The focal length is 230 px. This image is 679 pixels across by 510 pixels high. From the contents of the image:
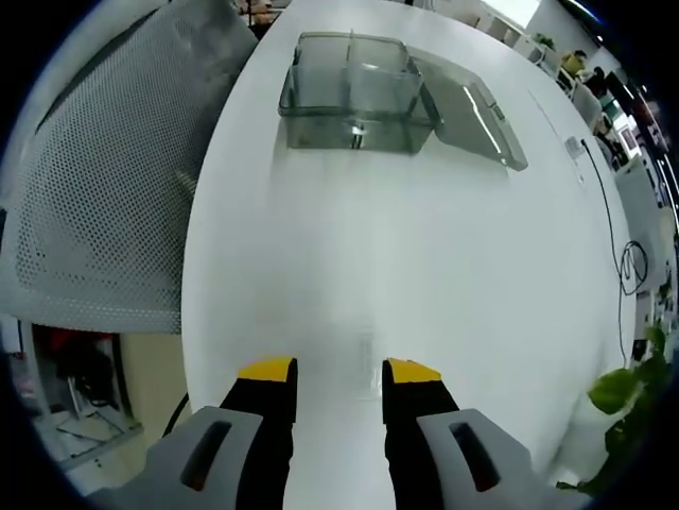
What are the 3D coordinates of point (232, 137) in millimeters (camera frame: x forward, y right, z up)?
(169, -100, 113)

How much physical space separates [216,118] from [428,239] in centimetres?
25.4

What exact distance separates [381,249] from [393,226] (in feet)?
0.065

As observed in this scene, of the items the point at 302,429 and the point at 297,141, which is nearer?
the point at 302,429

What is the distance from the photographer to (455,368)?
143 millimetres

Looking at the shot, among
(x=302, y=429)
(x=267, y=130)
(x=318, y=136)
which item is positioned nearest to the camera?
(x=302, y=429)

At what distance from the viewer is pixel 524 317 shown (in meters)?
0.155

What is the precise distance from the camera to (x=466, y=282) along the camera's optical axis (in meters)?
0.157

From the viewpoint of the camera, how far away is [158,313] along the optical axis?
4.75 inches

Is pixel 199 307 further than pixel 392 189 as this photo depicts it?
No

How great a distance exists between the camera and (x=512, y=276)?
0.161 m

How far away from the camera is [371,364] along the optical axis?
14.0 cm

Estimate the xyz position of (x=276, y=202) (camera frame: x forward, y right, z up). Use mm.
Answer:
(158, -48, 42)

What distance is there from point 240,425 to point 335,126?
0.173 meters

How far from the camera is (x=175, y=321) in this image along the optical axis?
0.439ft

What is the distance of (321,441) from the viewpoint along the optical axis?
0.125 m

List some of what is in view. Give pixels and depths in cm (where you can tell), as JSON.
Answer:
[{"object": "box", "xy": [357, 101], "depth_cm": 16.9}, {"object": "lid", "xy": [468, 101], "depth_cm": 17.5}, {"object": "mesh chair", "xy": [94, 213]}]

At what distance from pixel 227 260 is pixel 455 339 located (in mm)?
179
